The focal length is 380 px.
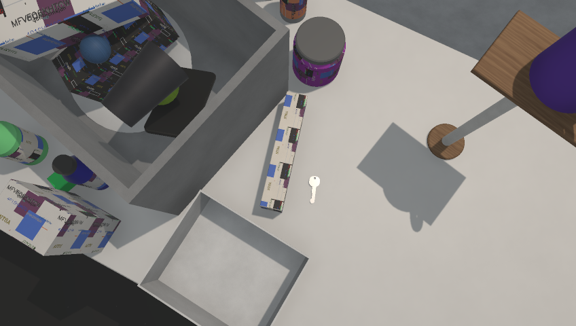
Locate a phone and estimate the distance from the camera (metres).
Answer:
(182, 104), 0.618 metres

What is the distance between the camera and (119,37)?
59.9cm

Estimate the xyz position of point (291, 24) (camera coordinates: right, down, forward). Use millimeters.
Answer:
(7, -271, 749)

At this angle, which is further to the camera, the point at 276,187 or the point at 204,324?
the point at 276,187

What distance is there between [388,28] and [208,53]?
353 millimetres

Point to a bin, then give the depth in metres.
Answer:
(223, 268), 0.653 metres

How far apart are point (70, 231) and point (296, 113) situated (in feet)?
1.268

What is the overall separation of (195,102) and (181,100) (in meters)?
0.023

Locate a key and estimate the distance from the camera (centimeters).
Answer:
[314, 185], 68.3 centimeters

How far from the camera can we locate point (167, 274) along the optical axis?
650mm

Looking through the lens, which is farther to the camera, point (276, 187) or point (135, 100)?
point (276, 187)

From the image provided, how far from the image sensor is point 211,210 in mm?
673

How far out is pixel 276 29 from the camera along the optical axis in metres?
0.505

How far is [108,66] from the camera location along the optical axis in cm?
61.6

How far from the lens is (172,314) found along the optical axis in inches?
51.06

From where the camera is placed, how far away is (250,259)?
657mm

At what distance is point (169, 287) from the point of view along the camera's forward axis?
0.643 m

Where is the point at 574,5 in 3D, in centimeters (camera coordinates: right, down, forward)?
(53.0, -29.1, 71.0)

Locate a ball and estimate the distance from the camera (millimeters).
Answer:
(95,49), 564 millimeters

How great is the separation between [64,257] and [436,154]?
1.270m
